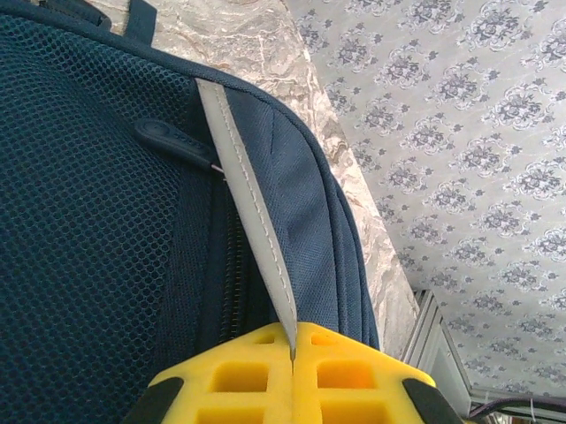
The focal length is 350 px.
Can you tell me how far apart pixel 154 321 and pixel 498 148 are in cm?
56.2

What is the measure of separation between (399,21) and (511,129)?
0.227 metres

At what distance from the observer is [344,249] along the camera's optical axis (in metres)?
0.140

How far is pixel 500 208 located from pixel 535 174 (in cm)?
7.4

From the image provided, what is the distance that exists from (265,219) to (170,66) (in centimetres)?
8.7

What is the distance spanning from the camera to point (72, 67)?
0.453 ft

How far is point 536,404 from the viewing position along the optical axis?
67.9 centimetres

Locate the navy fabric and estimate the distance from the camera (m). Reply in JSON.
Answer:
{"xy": [98, 193], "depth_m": 0.124}

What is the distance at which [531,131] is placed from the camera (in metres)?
0.487

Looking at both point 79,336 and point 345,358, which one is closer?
point 345,358

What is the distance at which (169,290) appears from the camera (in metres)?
0.117

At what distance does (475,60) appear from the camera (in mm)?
480

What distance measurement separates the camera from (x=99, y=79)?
140mm

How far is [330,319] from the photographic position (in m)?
0.119

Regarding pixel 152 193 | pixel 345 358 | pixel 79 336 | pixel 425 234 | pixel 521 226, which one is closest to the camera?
pixel 345 358

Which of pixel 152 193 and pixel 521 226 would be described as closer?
pixel 152 193

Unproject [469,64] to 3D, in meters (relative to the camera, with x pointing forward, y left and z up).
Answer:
(0.487, -0.258, 0.209)

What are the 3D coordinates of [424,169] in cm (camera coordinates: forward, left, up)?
(59.6, -23.7, 7.5)
